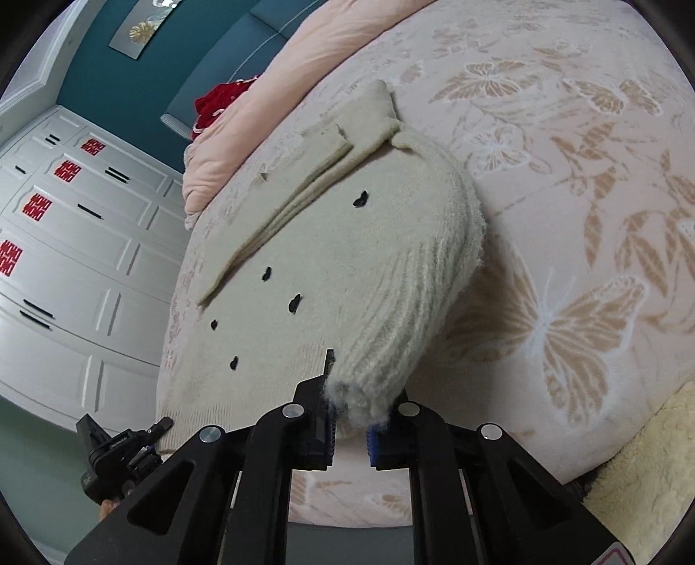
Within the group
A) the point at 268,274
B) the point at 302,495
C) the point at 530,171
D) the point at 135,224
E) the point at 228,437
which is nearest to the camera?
the point at 228,437

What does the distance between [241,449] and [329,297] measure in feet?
0.580

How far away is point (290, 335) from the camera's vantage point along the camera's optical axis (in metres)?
0.258

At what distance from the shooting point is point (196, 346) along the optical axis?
439 mm

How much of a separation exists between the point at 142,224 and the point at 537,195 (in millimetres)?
2008

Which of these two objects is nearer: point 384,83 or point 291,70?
point 384,83

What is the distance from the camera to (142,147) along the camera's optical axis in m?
1.507

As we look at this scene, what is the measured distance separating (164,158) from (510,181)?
8.235 feet

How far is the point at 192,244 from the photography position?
890 mm

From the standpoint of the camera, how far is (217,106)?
3.319 feet

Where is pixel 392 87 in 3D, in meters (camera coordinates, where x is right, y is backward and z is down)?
(0.075, -0.367, -0.359)

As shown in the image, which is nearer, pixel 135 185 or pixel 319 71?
pixel 319 71

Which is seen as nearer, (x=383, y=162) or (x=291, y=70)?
(x=383, y=162)

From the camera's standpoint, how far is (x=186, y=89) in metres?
1.189

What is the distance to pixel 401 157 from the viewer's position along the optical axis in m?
0.250

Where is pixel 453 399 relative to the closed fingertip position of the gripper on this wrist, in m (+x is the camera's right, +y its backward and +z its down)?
(0.062, -0.017, 0.028)

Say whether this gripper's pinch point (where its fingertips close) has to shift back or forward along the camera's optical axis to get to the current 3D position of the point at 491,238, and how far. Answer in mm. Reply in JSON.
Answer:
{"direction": "forward", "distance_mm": 38}

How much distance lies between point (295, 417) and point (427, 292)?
7.2cm

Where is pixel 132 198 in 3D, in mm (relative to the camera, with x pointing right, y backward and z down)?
(-1536, -1362, -666)

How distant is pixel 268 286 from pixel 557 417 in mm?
321

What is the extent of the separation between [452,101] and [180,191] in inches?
88.73

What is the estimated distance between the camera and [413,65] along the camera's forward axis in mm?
364

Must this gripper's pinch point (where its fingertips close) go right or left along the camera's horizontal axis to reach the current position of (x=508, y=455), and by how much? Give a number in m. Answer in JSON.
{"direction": "right", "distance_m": 0.043}

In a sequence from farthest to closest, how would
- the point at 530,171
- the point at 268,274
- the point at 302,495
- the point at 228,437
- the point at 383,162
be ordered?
the point at 268,274 → the point at 383,162 → the point at 302,495 → the point at 530,171 → the point at 228,437

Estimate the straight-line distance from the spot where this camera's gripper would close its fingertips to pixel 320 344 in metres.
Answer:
0.098

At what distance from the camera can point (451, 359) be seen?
157 millimetres

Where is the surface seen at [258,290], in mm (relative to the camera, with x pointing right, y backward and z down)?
(-121, -344, -2)
